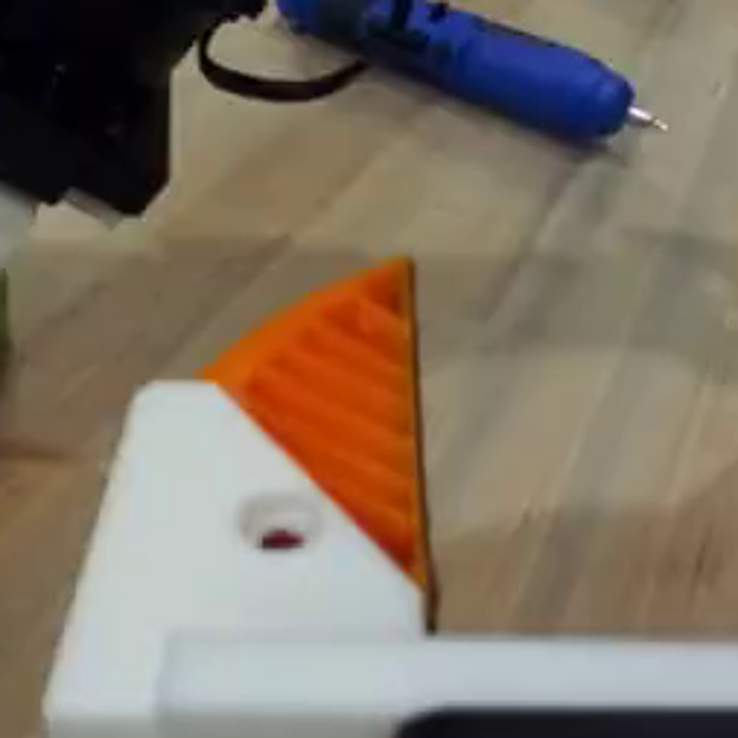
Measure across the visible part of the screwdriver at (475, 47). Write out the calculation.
True size ≈ 4.2 cm
Edges: (458, 95), (485, 21)
Size in the image = √((485 - 458)² + (95 - 21)²) = 79 px
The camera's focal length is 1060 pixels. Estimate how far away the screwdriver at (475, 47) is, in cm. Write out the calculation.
Depth = focal length × true size / size in the image = 1060 × 4.2 / 79 = 56.4 cm
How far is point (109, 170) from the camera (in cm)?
25.9
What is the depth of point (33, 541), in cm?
31.0
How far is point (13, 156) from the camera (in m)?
0.252
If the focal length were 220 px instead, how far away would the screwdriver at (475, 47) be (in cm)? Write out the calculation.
Depth = focal length × true size / size in the image = 220 × 4.2 / 79 = 11.7 cm
